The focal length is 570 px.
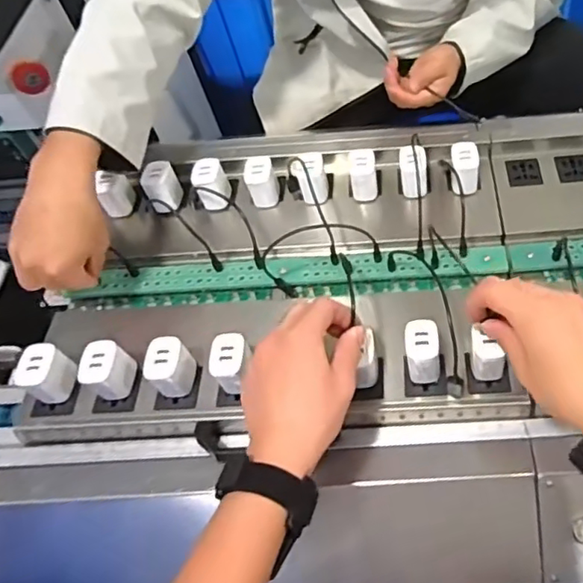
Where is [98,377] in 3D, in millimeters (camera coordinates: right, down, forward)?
(-167, 73, 570)

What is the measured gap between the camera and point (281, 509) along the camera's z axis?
0.411 meters

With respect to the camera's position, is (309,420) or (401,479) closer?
(309,420)

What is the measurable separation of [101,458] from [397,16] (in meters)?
0.702

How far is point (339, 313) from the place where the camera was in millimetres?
497

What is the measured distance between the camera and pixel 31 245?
565 mm

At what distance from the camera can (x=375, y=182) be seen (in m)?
0.654

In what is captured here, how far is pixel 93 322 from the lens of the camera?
66.2 cm

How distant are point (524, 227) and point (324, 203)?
0.236 metres

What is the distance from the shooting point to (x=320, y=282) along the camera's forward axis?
63.0cm

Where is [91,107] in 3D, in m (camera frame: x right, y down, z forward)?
(-0.189, -0.183, 0.588)

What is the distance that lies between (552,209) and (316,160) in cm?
27.7

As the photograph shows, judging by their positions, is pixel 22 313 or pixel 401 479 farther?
pixel 22 313

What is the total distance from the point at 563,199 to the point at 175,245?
469 millimetres

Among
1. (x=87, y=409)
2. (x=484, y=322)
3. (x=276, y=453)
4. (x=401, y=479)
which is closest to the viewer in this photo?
(x=276, y=453)

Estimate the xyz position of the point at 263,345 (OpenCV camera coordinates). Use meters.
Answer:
(-0.017, 0.040, 0.472)

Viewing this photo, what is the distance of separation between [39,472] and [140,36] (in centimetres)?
44.8

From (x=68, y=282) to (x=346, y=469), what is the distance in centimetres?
31.9

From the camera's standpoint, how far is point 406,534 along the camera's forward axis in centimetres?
55.0

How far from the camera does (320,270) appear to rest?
0.628 metres

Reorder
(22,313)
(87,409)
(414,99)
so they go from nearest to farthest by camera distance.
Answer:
(87,409) < (414,99) < (22,313)

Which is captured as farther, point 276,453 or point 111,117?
point 111,117

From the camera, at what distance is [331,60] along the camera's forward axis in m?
0.893
